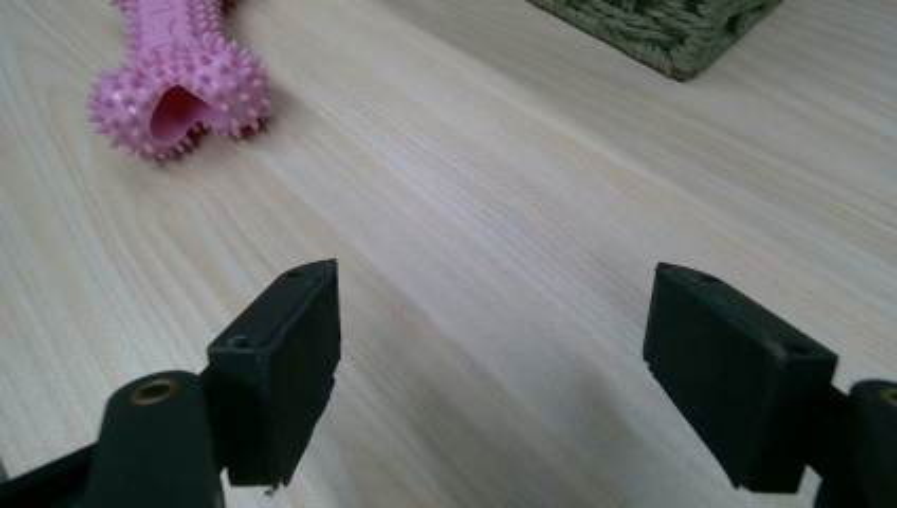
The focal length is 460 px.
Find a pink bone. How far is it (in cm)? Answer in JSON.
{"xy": [180, 73], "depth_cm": 15.2}
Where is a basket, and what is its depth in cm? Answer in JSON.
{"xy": [667, 26], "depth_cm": 16.1}
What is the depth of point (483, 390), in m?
0.12
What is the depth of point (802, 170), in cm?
14.8
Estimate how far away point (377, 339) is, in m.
0.13
